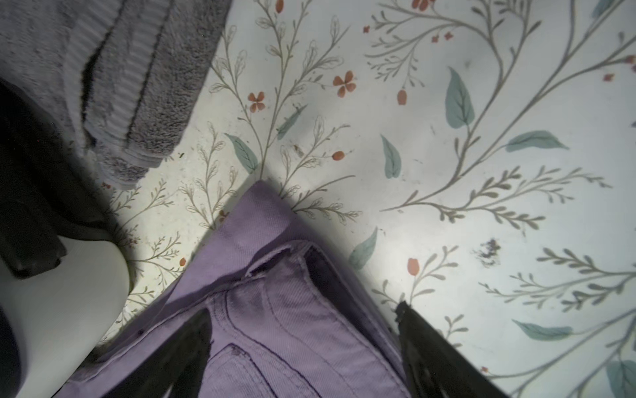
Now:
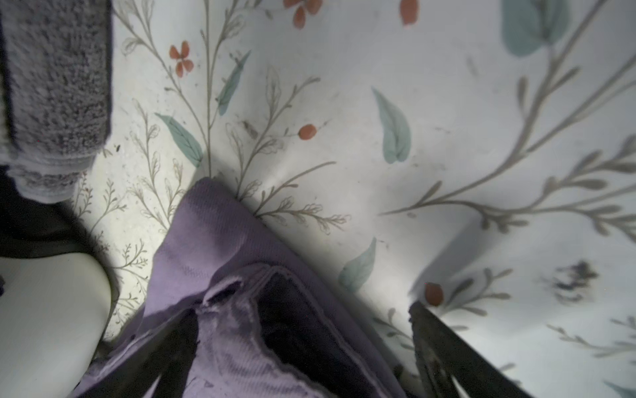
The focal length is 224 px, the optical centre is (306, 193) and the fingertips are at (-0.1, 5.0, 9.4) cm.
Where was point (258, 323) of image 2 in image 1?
[307, 270]
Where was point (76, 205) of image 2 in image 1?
[115, 201]
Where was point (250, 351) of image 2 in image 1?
[303, 285]
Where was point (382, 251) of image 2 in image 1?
[380, 236]
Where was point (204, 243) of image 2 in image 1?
[258, 225]
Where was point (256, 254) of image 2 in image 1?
[296, 234]
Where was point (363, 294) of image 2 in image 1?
[366, 270]
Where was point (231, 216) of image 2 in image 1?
[280, 207]
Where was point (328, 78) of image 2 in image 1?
[355, 126]
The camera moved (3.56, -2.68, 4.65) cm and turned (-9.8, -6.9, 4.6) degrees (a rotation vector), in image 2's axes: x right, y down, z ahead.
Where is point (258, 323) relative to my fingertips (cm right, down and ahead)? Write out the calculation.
In image 1: (307, 270)
Lens distortion: small
With the camera's turn undone = (307, 270) rotated by (9.8, 6.9, -4.6) degrees = (338, 228)
Disparity in y = 228 − 323 = -95 px
Pixels from centre = 228 − 193 = 35 px
Depth = (focal length × move down − pixels from centre × move ahead) ÷ disparity = (224 × (-2.68) − 35 × 4.65) ÷ (-95) = (-600.32 − 162.75) ÷ (-95) = -763.07 ÷ (-95) = 8.0 cm
Right of the camera ≈ -1.7 cm
Down from the camera ≈ 4.4 cm
Offset = (right, down, depth) − fingertips = (-1.7, 4.4, 8.0) − (-0.1, 5.0, 9.4) = (-1.6, -0.6, -1.4) cm
Between the fingers? maybe
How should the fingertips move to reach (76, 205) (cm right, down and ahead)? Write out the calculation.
In image 1: (115, 201)
Lens distortion: small
With the camera's turn undone = (115, 201) rotated by (9.8, 6.9, -4.6) degrees = (157, 177)
Disparity in x = 157 − 76 = 81 px
Pixels from centre = 157 − 306 = -149 px
Depth = (focal length × move right − pixels from centre × move ahead) ÷ disparity = (224 × 3.56 − (-149) × 4.65) ÷ 81 = (797.44 − (-692.85)) ÷ 81 = 1490.29 ÷ 81 = 18.4 cm
Right of the camera = (x − centre x) × depth ÷ focal length = (76 − 306) × 18.4 ÷ 224 = -18.9 cm
Down from the camera = (y − centre y) × depth ÷ focal length = (205 − 193) × 18.4 ÷ 224 = 1.0 cm
Offset = (right, down, depth) − fingertips = (-18.9, 1.0, 18.4) − (-0.1, 5.0, 9.4) = (-18.8, -4.0, 9.0) cm
Between the fingers? no
